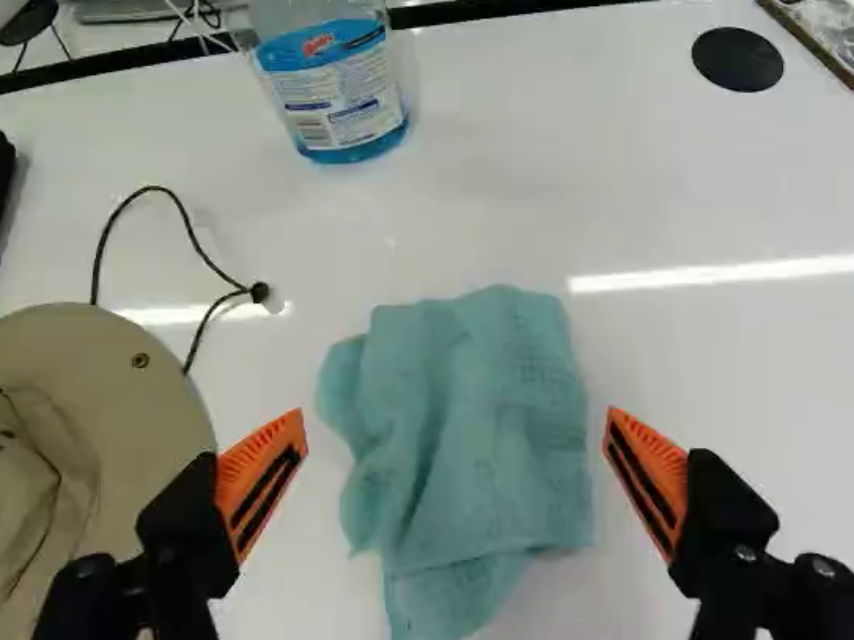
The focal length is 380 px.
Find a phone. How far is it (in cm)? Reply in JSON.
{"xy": [832, 29], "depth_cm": 36.6}
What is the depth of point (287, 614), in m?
0.249
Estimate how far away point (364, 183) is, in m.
0.353
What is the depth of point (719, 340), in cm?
29.0
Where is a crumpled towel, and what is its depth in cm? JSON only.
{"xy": [475, 453], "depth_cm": 23.0}
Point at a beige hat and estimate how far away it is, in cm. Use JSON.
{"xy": [82, 422], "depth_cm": 28.6}
